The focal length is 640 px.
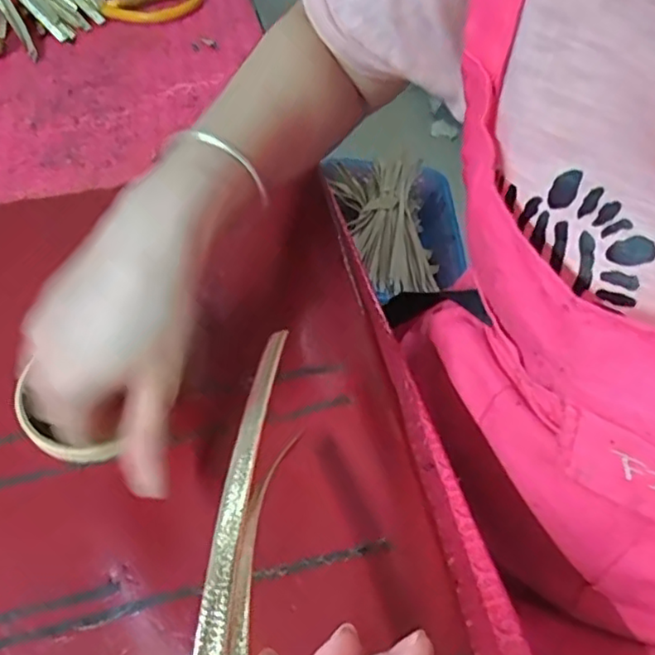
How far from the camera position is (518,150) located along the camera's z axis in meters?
0.243

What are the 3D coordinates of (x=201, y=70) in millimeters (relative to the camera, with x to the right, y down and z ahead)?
(-110, -225, 555)

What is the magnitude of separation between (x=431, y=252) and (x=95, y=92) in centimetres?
81.9

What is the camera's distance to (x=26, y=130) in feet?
1.652

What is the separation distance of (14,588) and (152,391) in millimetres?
109

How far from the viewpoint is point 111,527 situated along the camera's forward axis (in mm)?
288

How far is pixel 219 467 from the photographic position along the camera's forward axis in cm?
30.2

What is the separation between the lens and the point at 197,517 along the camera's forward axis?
287mm

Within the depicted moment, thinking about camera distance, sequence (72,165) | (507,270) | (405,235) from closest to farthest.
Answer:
1. (507,270)
2. (72,165)
3. (405,235)

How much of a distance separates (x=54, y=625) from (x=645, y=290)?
0.271 metres

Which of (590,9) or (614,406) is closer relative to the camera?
(590,9)

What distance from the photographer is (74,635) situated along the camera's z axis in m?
0.264

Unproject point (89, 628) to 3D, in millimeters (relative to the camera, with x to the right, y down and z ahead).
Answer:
(-101, 127, 266)

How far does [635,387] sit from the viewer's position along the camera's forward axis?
23.4cm

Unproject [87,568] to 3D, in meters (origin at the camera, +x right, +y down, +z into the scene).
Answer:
(-0.107, 0.107, 0.280)

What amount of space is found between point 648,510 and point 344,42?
271 millimetres

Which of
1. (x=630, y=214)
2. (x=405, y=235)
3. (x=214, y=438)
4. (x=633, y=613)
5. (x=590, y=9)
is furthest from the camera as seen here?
(x=405, y=235)

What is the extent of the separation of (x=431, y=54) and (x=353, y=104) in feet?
0.261

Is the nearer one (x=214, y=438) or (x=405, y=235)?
(x=214, y=438)

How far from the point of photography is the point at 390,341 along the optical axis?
367 mm

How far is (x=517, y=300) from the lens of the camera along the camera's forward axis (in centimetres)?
26.1

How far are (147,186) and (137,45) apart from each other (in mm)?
372
